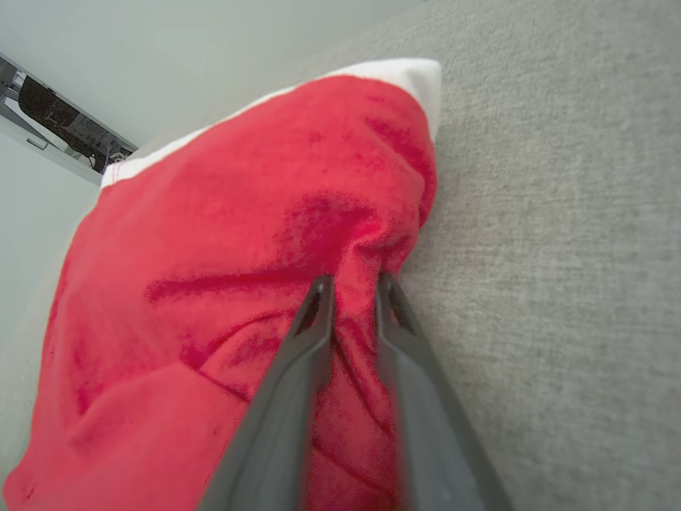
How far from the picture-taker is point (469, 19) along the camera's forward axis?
168 mm

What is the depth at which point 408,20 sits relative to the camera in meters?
0.21

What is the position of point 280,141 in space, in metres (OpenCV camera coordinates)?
(-0.017, -0.032, 0.100)

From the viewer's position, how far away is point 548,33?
131mm

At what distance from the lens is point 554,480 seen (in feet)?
0.23

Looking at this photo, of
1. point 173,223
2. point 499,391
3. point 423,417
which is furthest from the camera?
point 173,223

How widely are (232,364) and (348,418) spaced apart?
0.114ft

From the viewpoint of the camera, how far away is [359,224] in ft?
0.31

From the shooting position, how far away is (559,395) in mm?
75

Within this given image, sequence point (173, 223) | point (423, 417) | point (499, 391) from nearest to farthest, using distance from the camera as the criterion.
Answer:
point (423, 417), point (499, 391), point (173, 223)

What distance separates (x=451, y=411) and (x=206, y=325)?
0.07 metres

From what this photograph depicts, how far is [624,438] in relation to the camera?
66 mm

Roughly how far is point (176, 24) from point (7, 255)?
2.040 ft

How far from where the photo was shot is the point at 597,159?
9.4 centimetres

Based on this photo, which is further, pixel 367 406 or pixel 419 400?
pixel 367 406

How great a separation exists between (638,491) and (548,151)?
86mm

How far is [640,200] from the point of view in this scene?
84 millimetres

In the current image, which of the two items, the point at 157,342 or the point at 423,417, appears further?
the point at 157,342

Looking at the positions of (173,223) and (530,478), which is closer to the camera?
(530,478)

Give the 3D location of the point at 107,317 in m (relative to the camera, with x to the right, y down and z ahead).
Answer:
(-0.076, 0.020, 0.114)

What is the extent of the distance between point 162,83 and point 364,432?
948 millimetres

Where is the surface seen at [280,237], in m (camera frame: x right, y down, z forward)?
(-0.016, -0.005, 0.097)
